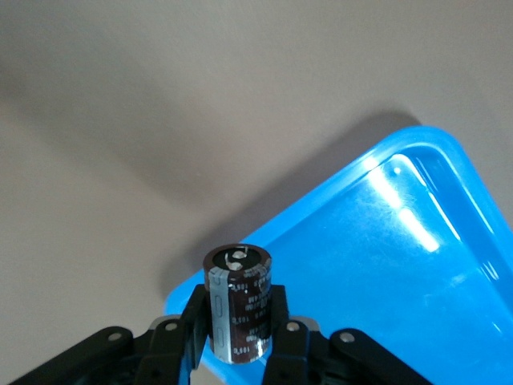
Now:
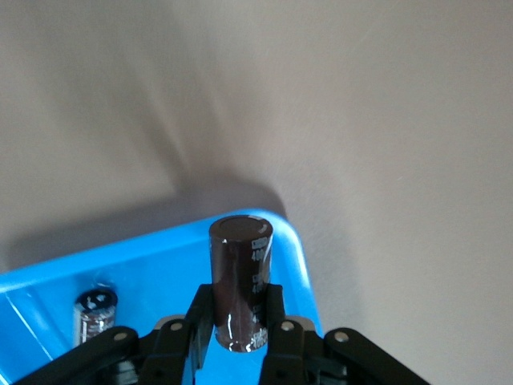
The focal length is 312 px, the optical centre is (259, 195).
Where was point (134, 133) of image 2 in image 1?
[286, 123]
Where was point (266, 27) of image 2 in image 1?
out of view
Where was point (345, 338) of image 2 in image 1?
on the gripper
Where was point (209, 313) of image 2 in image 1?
on the gripper
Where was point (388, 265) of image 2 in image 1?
out of view
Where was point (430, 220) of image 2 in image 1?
out of view
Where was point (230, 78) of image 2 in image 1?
[359, 40]
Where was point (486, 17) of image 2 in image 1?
out of view
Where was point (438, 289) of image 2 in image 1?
out of view
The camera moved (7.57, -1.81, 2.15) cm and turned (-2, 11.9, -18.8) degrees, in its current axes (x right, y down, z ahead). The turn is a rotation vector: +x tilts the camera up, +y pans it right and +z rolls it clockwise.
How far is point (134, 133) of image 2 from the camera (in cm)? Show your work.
Match in image 1: (286, 123)
Lens distortion: small
Corrected for the turn = (286, 123) rotated by (2, -11.9, 18.8) degrees = (246, 114)
Shift in x = 246 - 134 = 112 px
Pixels from centre = 246 - 259 = -13 px
Depth = (focal length * move right - pixels from centre * move ahead) / shift = (312 * 7.57 - (-13) * 2.15) / 112 = (2361.84 - (-27.95)) / 112 = 2389.79 / 112 = 21.3 cm
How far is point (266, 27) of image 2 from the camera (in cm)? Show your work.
Match in image 1: out of view, so can't triangulate
Depth by eye: about 19.3 cm
